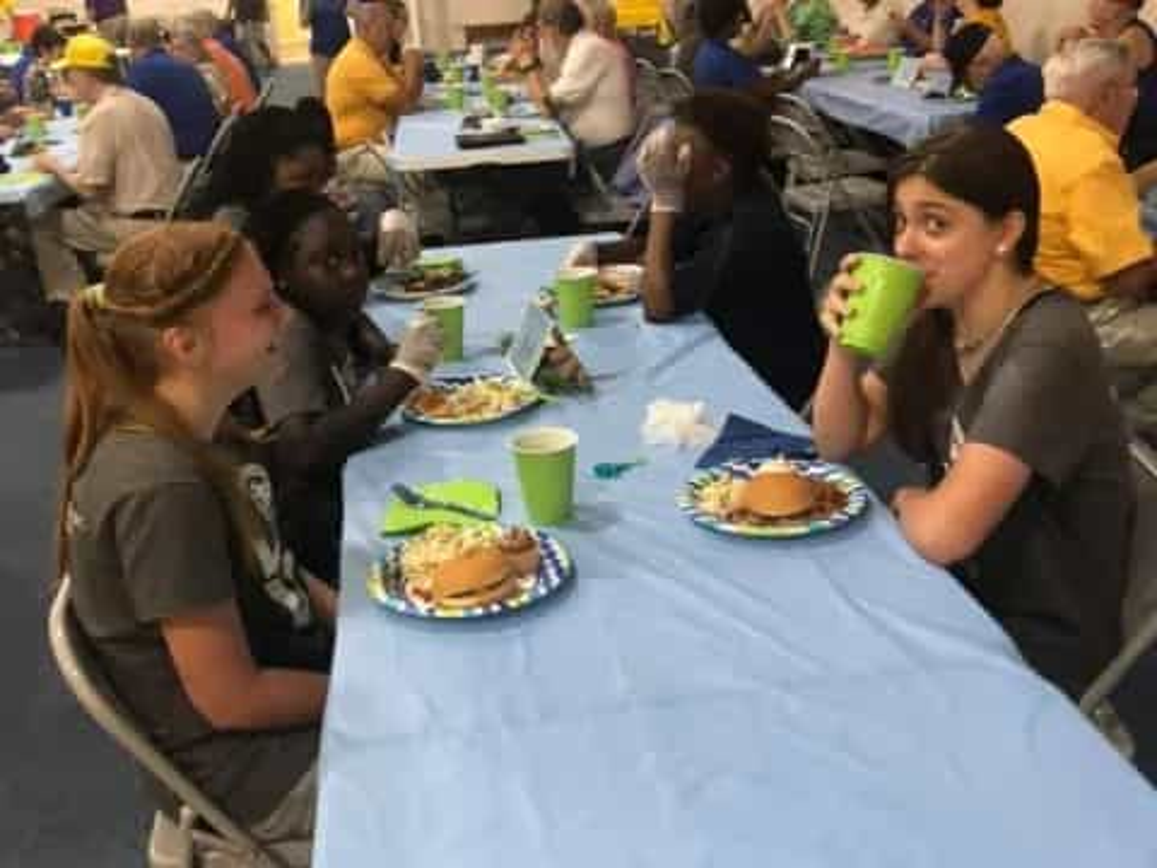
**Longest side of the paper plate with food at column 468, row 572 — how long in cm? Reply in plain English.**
Somewhere around 25 cm.

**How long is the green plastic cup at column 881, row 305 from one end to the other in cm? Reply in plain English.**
12 cm end to end.

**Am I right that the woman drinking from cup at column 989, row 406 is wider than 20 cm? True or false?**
true

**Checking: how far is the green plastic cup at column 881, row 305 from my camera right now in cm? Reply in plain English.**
Somewhere near 234 cm.

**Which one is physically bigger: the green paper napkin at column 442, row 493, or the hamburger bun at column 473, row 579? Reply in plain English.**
The green paper napkin is larger.

